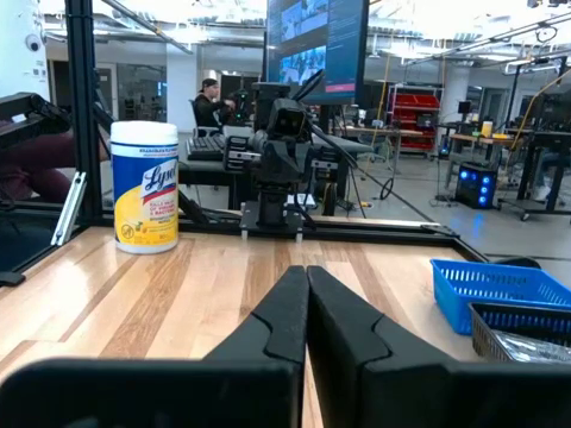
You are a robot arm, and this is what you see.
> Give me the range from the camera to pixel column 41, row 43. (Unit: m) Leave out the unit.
3.983
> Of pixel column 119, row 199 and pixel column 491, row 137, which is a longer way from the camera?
pixel column 491, row 137
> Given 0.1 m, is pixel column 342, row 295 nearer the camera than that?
Yes.
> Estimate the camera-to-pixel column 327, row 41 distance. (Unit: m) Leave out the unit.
1.099
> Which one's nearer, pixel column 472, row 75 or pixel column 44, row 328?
pixel column 44, row 328
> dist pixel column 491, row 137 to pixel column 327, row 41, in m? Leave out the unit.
4.391
